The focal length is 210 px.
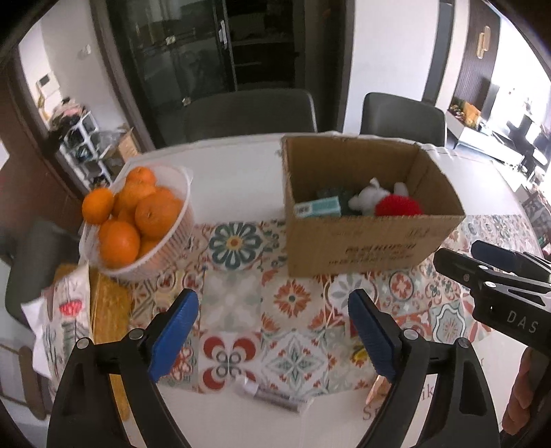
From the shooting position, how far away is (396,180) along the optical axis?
327 millimetres

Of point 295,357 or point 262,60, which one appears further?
point 262,60

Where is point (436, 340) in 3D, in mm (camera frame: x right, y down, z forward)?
(273, 177, 241)

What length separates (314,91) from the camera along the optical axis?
1308mm

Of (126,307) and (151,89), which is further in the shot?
(151,89)

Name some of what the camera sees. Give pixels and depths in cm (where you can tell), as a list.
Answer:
- clear tube (276, 398)
- red fluffy ball (398, 207): 24.6 cm
- open cardboard box (362, 252): 24.7 cm
- yellow cloth (107, 321): 23.2 cm
- white plush toy (365, 198): 30.6 cm
- teal tissue pack (319, 209): 28.9 cm

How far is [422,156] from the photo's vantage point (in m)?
0.27

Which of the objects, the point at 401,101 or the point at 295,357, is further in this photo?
the point at 401,101

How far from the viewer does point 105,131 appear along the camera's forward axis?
41.58 inches

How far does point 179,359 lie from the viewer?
10.20 inches

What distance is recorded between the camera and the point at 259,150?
1.659 ft

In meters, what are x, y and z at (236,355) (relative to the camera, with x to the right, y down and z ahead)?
(-0.052, 0.172, 0.265)

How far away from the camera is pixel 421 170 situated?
0.28 m

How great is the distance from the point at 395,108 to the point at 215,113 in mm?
565

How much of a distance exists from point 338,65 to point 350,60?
0.14 metres

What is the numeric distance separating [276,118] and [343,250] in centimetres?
44.5

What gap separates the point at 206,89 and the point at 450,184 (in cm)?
149.9

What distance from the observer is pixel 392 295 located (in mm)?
294
